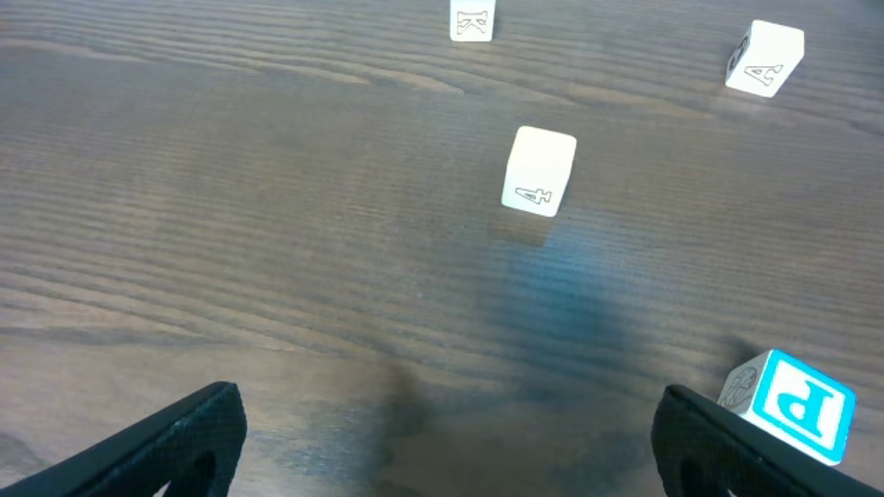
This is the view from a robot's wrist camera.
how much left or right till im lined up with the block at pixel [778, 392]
11.9 centimeters right
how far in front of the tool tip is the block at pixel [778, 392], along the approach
4.9 centimeters
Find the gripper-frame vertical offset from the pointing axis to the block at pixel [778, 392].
4.3 centimeters down
